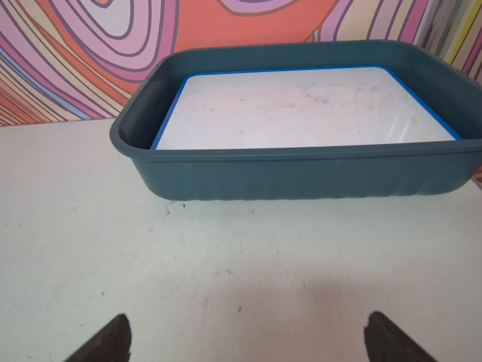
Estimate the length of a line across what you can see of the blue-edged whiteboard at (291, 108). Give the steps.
Physical size ≈ 30.3 cm
Opposite edges: (168, 113), (424, 103)
Size in pixels = √((424 − 168)² + (113 − 103)²) = 256 px
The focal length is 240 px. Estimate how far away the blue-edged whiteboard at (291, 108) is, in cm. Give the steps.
Distance = focal length × physical size ÷ size in pixels = 240 × 30.3 ÷ 256 = 28.4 cm
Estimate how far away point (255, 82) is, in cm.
34.9
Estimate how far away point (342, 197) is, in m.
0.236
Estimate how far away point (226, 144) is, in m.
0.248
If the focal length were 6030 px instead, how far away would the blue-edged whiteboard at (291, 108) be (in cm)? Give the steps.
Distance = focal length × physical size ÷ size in pixels = 6030 × 30.3 ÷ 256 = 713.7 cm
